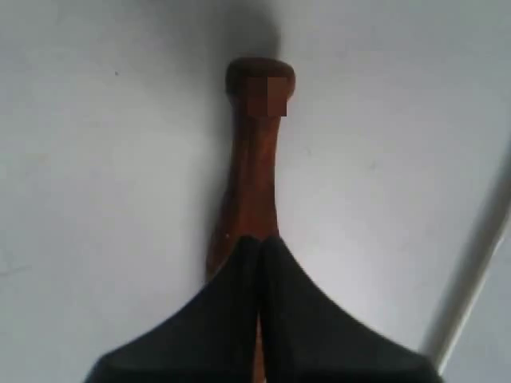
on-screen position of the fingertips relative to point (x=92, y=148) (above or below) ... Below.
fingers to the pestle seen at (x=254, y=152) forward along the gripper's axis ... 3 centimeters.
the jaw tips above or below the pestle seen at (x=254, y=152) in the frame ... Below.
